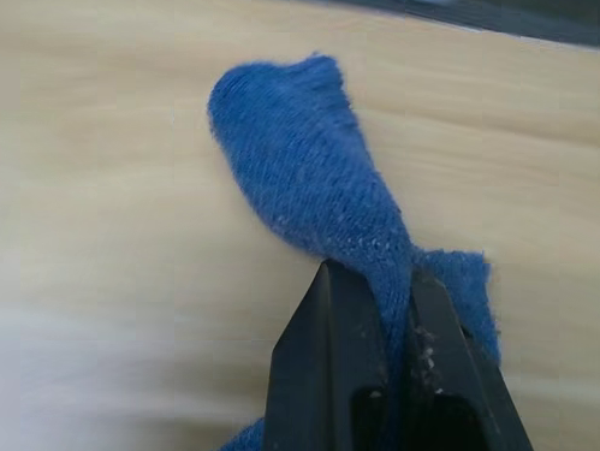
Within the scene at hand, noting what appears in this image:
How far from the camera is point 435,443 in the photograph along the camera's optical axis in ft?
0.21

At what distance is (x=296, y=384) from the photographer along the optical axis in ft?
0.21

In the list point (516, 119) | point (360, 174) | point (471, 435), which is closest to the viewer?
point (471, 435)

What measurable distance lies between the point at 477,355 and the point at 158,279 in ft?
0.22

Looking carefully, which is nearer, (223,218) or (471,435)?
(471,435)

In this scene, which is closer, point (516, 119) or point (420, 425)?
point (420, 425)

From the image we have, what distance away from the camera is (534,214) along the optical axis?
11.2 centimetres

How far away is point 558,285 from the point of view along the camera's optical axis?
0.341 feet

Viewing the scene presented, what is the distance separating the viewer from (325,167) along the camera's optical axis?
0.291ft

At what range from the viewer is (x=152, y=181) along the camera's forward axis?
0.12 metres

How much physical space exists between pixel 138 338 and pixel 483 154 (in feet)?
0.30

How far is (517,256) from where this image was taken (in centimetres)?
10.7

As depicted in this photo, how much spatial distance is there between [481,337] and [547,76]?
81 mm

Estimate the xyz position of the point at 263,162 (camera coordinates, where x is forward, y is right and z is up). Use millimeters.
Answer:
(95, -7, 12)

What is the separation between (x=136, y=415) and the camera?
0.09 m

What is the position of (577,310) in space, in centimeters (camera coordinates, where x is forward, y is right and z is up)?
(10.4, 6.4, -2.0)

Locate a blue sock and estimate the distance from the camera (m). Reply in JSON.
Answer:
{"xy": [293, 148], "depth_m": 0.093}

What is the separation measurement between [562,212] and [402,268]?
0.194 ft
